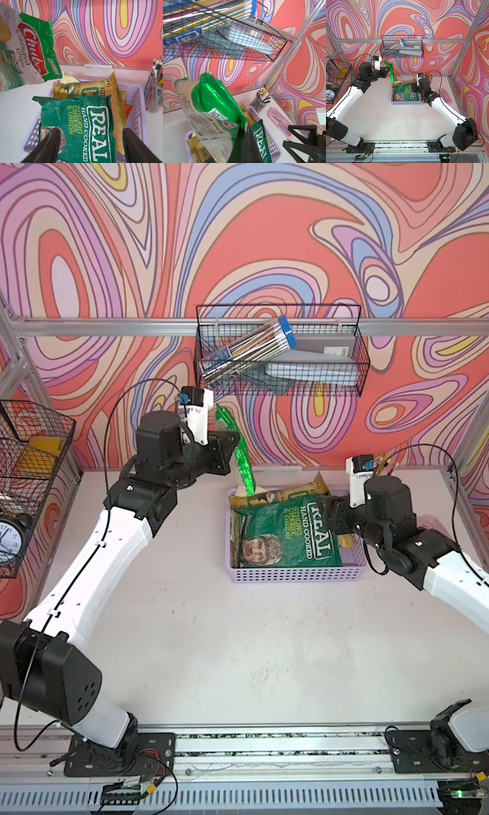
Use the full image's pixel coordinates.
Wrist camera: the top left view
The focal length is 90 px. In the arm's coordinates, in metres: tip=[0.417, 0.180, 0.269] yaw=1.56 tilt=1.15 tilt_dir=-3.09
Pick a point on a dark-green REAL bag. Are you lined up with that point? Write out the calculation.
Dark-green REAL bag: at (80, 121)
Where the gripper would land if lowered straight down: (102, 148)
Offset right in the picture ≈ -0.052 m
Offset up in the picture ≈ 0.050 m
Picture right, in the arm's axes = (cos(yaw), sin(yaw)) = (cos(1.56), sin(1.56)) = (0.011, 1.000)
Picture up, in the arm's axes = (-sin(yaw), cos(yaw)) = (-1.000, 0.011)
Move = offset right * picture right + offset up * picture up = -0.052 * (0.011, 1.000) + 0.050 * (-1.000, 0.011) = (-0.051, -0.051) m
Target = tip + move = (0.417, 0.180) + (-0.051, -0.051) = (0.366, 0.129) m
Distance to move = sqrt((-0.051)^2 + (-0.051)^2) = 0.072 m
Lined up (within 0.02 m)? 0.072 >= 0.02, so no
